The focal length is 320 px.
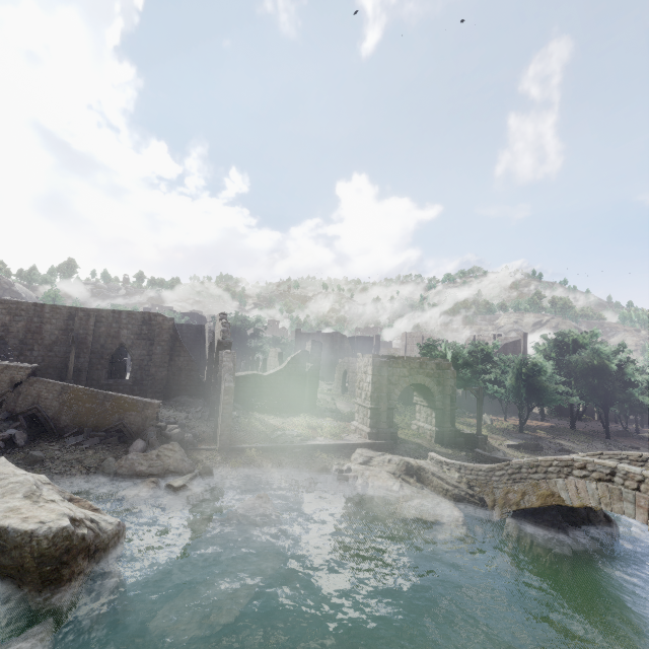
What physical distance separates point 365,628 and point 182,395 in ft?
73.1

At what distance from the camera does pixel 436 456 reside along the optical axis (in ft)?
63.7

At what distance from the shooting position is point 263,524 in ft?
44.2

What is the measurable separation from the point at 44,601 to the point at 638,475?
695 inches

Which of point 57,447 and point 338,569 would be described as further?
point 57,447

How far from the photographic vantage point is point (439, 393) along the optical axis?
25.2m

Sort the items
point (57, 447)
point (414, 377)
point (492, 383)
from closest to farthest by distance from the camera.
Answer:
1. point (57, 447)
2. point (414, 377)
3. point (492, 383)

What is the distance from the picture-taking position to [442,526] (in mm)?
14680

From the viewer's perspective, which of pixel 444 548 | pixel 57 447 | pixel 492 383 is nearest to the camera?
pixel 444 548

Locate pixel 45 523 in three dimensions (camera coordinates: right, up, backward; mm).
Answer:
(-6935, -4946, -8055)

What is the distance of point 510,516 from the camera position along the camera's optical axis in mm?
15070

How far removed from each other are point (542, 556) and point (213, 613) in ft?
43.2

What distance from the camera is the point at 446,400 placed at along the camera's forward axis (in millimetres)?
25234

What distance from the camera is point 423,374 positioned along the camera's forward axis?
82.0 feet

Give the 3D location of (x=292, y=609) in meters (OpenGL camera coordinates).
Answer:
(-1.02, -9.09, -10.34)

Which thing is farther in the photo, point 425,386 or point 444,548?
point 425,386

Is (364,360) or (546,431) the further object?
(546,431)

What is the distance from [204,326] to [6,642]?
32933mm

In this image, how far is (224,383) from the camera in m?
18.8

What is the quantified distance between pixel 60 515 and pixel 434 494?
15760 millimetres

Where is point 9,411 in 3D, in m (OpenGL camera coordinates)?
(-15.77, -4.34, -16.25)

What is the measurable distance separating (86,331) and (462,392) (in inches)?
1840

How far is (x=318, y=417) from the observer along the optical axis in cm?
2905
